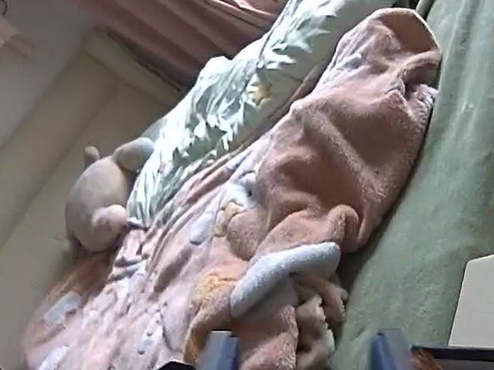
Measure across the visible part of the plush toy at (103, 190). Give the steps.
True size ≈ 35.2 cm
Opposite edges: (84, 250), (118, 147)
Apparent size = √((118 − 84)² + (250 − 147)²) = 108 px
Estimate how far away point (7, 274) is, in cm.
187.0
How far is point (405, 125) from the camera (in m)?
0.502
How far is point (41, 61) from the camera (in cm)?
225.0
